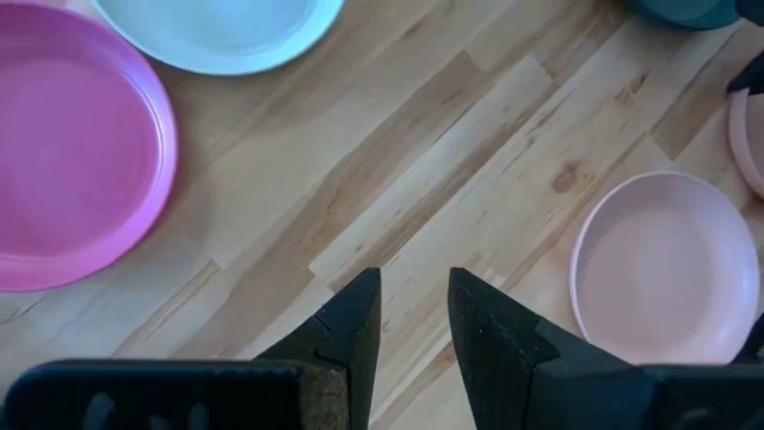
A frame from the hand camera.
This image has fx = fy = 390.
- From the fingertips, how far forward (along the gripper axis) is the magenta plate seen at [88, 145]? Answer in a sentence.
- Only counting the approach direction, the magenta plate seen at [88, 145] is forward of the fingertip plane by 18.8cm.
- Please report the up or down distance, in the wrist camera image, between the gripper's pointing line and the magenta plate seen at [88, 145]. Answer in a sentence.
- In the wrist camera image, the vertical offset of the magenta plate seen at [88, 145] from the gripper's pointing line is 0.9cm up.
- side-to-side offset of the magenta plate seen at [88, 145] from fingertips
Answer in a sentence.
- Relative to the jaws, the side-to-side position of the magenta plate seen at [88, 145] is 23.0cm left.
